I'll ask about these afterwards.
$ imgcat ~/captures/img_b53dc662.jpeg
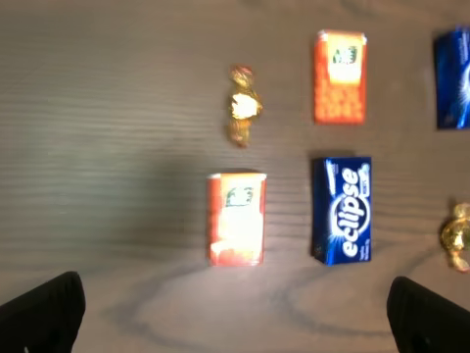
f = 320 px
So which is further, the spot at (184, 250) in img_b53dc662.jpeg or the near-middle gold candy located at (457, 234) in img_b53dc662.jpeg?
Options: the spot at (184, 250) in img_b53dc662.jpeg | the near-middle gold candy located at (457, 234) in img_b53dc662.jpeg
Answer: the near-middle gold candy located at (457, 234) in img_b53dc662.jpeg
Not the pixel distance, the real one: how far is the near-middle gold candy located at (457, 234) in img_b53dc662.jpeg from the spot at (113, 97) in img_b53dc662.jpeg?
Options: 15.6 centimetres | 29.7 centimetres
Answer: 29.7 centimetres
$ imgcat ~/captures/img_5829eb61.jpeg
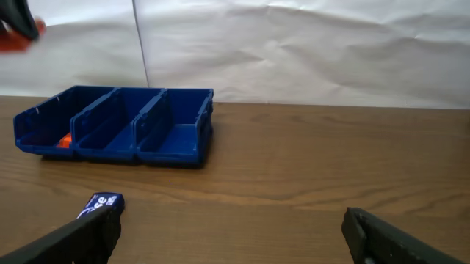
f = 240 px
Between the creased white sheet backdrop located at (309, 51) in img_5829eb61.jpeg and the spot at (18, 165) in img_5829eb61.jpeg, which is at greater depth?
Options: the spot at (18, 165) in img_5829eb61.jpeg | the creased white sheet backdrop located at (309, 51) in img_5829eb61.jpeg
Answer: the creased white sheet backdrop located at (309, 51) in img_5829eb61.jpeg
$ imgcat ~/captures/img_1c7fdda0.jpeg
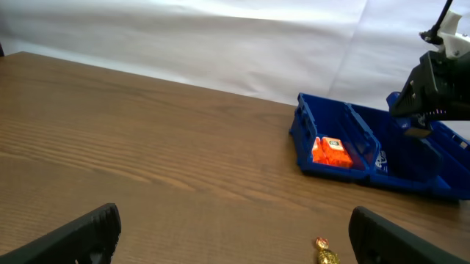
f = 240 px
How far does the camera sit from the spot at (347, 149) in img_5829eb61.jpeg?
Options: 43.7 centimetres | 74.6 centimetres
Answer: 43.7 centimetres
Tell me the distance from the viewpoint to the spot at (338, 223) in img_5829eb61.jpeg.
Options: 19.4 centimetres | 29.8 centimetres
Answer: 29.8 centimetres
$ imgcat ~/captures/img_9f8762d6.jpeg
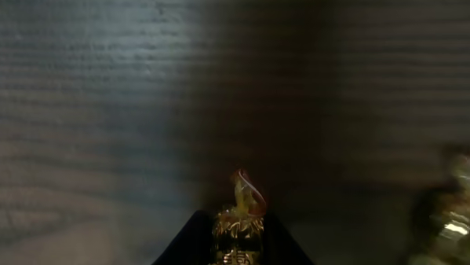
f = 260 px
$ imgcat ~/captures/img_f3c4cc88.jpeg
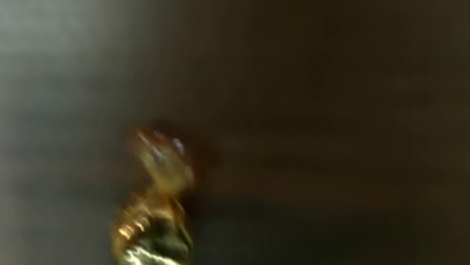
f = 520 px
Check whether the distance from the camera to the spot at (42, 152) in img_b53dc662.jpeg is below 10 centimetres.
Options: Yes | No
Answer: No
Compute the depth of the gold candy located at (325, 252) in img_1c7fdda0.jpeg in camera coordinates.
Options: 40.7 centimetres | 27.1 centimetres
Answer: 27.1 centimetres
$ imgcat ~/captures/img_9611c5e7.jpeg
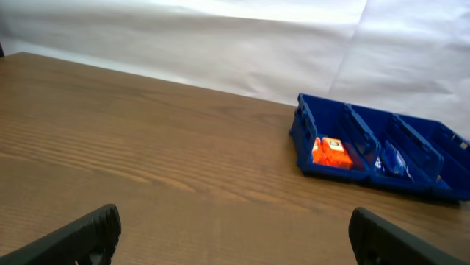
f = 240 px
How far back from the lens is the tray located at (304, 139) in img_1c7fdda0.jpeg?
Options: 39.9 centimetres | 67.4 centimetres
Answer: 39.9 centimetres
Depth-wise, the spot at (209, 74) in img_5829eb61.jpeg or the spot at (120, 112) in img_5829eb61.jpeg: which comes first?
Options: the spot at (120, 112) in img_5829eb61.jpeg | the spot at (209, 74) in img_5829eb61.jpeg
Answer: the spot at (120, 112) in img_5829eb61.jpeg
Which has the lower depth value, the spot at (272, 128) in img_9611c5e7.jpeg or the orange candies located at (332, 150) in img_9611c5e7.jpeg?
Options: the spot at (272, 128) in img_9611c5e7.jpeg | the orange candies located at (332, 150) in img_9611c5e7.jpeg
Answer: the orange candies located at (332, 150) in img_9611c5e7.jpeg
